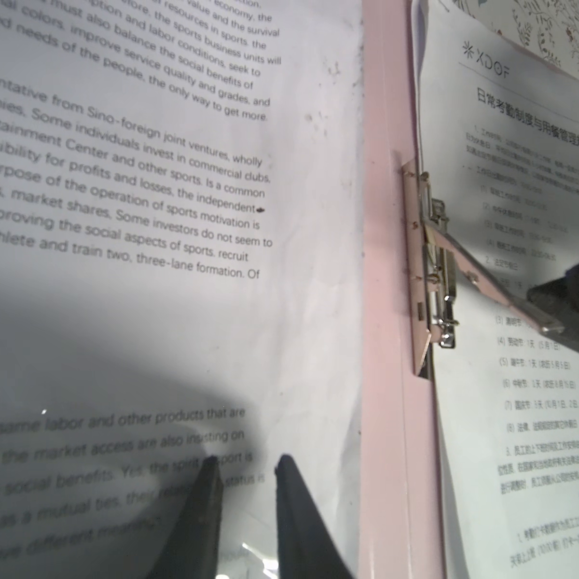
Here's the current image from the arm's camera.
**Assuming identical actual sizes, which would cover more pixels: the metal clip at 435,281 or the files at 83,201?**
the files

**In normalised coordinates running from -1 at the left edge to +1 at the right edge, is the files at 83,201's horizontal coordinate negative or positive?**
negative

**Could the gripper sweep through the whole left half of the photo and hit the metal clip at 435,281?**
no

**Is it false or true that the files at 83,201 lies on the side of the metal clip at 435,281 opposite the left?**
false

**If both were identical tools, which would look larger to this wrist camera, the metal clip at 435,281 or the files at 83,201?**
the files

